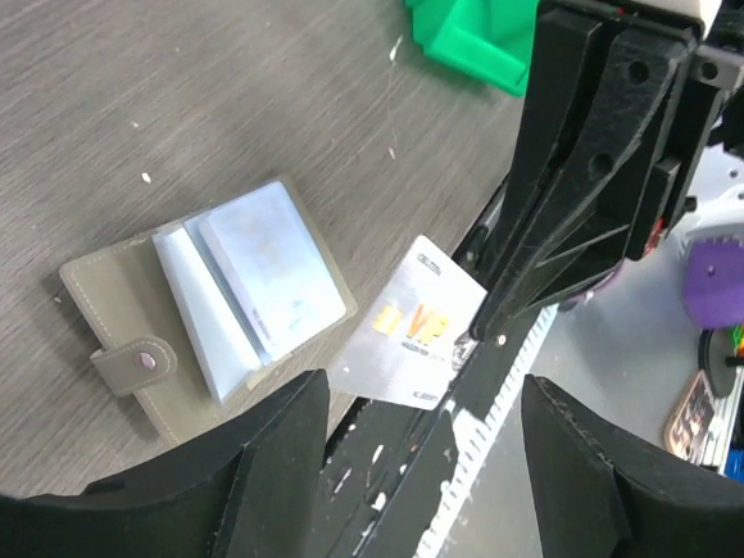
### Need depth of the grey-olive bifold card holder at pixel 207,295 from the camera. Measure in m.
0.307m

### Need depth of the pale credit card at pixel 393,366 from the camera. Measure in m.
0.192m

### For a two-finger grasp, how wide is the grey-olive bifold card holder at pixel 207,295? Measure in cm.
10.3cm

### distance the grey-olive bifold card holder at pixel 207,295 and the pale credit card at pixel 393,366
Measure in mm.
163mm

